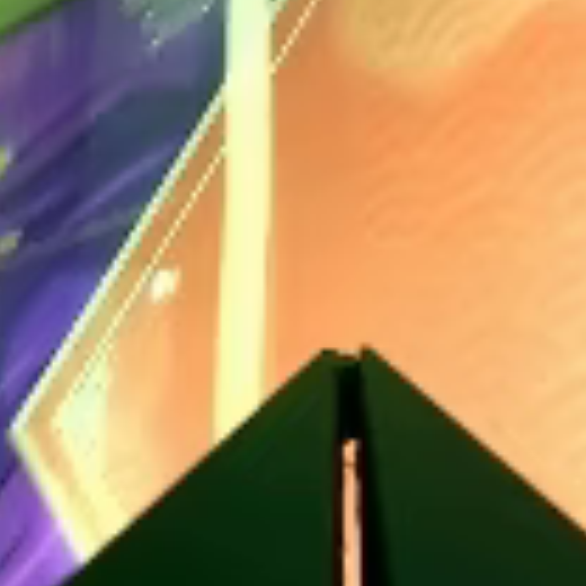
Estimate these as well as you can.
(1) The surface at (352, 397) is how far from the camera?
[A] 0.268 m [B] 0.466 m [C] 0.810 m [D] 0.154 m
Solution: D
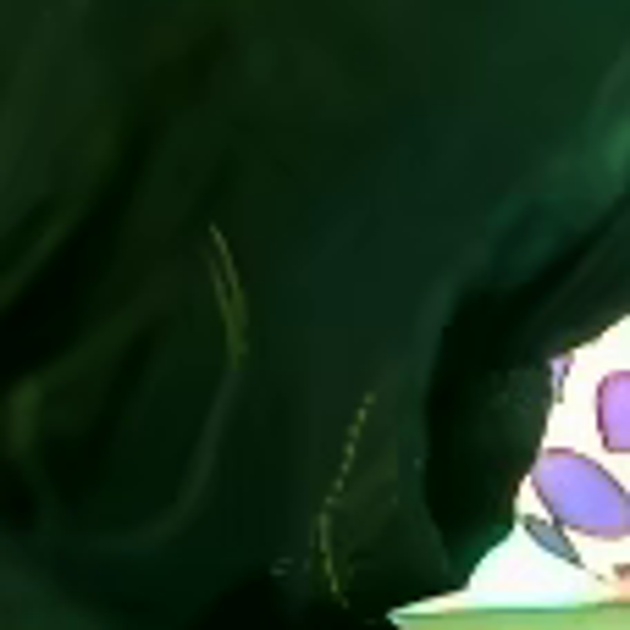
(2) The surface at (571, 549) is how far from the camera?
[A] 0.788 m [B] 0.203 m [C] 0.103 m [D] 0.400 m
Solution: D
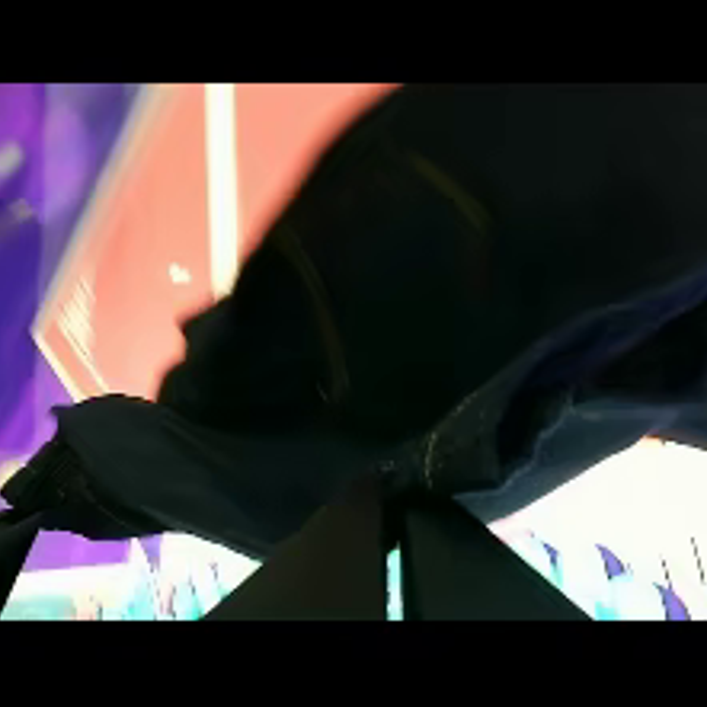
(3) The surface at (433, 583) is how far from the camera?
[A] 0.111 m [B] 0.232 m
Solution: A
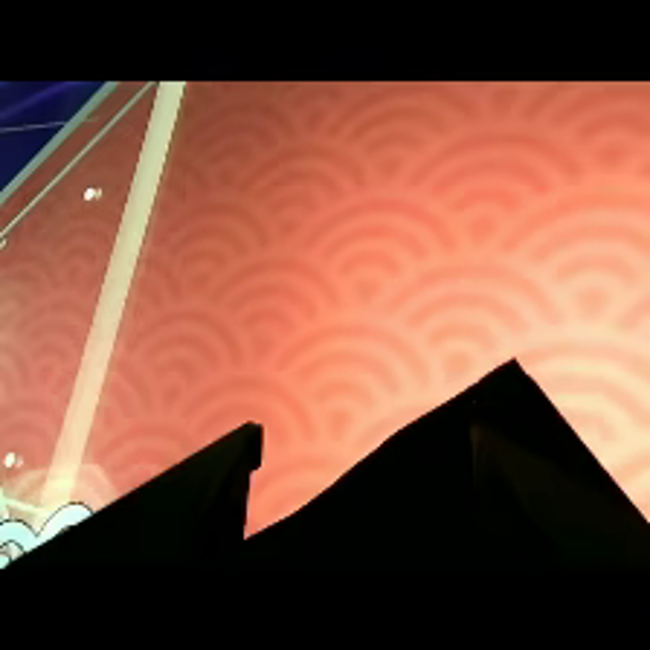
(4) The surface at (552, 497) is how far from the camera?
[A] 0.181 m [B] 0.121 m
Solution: B
